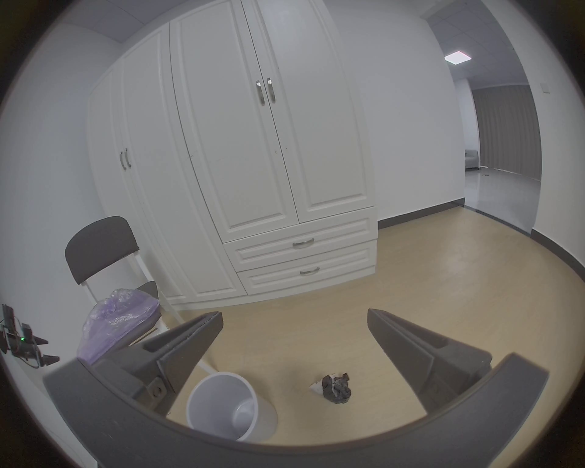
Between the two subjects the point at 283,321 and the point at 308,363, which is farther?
the point at 283,321

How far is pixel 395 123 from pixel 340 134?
3.048 ft

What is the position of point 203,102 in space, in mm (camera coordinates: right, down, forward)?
(-384, -564, 495)

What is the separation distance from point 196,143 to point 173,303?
1067 millimetres

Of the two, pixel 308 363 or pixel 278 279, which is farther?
pixel 278 279

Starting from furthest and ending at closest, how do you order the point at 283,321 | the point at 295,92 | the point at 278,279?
the point at 278,279 > the point at 283,321 > the point at 295,92

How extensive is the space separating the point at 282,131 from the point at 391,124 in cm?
108.4

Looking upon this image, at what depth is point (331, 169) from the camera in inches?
25.73

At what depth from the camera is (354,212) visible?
0.732 m

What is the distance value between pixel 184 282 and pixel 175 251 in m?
0.228

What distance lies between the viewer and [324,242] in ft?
2.578

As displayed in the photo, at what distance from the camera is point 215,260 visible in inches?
31.42

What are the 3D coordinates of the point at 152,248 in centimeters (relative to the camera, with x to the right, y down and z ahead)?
(-83.1, 8.0, 74.5)

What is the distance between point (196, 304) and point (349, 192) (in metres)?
1.185

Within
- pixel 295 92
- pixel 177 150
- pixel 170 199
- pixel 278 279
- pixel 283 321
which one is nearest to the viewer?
pixel 295 92

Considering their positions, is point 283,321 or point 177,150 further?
point 283,321

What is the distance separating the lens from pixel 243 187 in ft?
2.173

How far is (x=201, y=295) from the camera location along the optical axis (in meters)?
0.899

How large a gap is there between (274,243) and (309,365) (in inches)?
22.49

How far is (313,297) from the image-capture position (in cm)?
88.5

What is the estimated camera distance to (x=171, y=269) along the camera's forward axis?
809mm

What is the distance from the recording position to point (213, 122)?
537mm

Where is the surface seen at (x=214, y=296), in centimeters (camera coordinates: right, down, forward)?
(-50.1, 39.8, 90.7)
